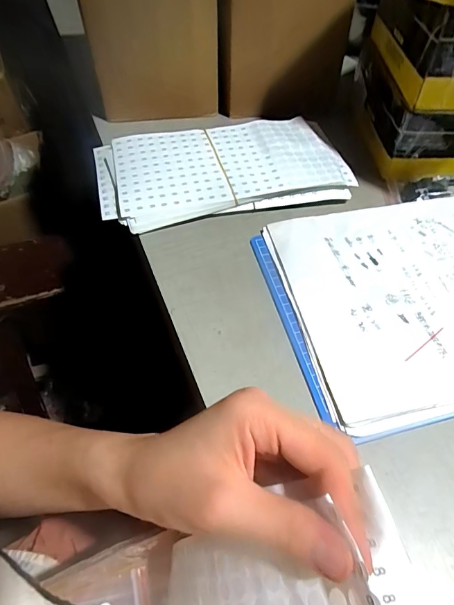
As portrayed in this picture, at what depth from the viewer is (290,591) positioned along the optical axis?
179 mm

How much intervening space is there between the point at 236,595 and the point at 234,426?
10.4 cm

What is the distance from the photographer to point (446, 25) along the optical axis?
32.9cm

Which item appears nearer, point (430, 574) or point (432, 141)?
point (430, 574)

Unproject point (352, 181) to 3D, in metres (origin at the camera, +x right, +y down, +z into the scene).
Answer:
(0.133, -0.124, 0.417)

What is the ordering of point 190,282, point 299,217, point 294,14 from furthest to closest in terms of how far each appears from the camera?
point 294,14
point 299,217
point 190,282

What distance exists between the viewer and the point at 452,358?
0.956 feet

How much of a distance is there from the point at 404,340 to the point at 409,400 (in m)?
0.054

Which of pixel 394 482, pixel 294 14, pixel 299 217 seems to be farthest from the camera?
pixel 294 14

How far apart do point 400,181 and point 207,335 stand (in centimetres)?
28.7

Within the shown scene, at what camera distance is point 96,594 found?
30.5 cm

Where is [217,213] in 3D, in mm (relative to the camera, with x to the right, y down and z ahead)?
(-8, -85, 397)

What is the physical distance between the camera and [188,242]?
1.249 ft

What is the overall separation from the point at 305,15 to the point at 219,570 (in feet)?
1.707

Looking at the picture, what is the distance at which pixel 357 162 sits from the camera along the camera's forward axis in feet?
1.663

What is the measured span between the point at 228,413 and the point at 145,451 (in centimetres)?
5.4

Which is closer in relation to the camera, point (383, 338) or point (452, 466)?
point (452, 466)

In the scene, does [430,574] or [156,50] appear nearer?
[430,574]

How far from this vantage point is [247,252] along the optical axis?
0.367 metres

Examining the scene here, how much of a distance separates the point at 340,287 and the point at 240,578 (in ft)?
0.763

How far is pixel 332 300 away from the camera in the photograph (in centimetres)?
32.5

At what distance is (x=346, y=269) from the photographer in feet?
1.148

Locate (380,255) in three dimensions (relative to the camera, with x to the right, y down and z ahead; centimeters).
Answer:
(14.5, -4.2, 36.2)
